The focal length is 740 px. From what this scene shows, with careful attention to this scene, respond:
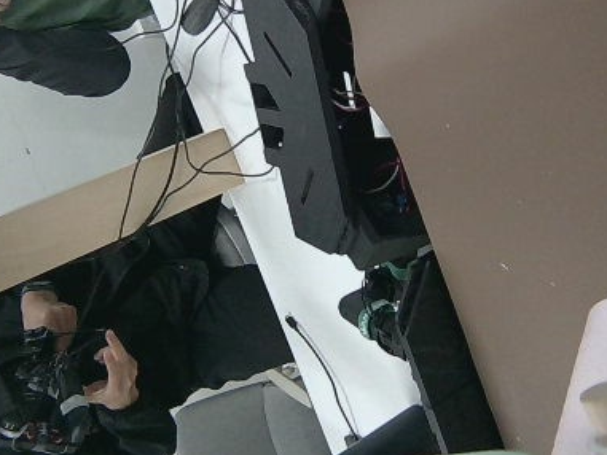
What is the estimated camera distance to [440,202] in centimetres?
55.0

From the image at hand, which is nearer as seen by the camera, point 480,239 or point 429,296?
point 480,239

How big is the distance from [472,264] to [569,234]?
4.28 inches

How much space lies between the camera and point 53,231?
1.04 metres

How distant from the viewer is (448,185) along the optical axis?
53.4cm

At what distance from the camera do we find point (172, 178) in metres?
1.10

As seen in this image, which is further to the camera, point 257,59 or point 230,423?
point 230,423

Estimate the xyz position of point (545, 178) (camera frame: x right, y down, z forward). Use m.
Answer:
(0.147, -0.030, 0.447)

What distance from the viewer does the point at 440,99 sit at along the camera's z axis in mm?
499

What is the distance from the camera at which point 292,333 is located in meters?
1.25

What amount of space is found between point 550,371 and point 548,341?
2.7 centimetres

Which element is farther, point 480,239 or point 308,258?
point 308,258

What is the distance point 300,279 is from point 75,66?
0.60 m

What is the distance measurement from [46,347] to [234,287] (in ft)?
1.14

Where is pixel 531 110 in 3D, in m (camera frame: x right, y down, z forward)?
(0.135, -0.069, 0.433)

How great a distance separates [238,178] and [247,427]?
1.07 metres

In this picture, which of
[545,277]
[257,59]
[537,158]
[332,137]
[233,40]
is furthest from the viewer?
[233,40]

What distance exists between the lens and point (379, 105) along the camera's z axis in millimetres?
557

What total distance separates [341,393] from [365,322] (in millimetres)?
431

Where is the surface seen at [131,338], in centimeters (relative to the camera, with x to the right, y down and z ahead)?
(-32.5, 20.8, 142.4)

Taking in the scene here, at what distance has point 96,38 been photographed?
1364mm

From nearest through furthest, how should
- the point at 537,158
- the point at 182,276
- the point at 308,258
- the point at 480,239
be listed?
the point at 537,158, the point at 480,239, the point at 308,258, the point at 182,276

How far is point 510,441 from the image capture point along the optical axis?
61.1 centimetres
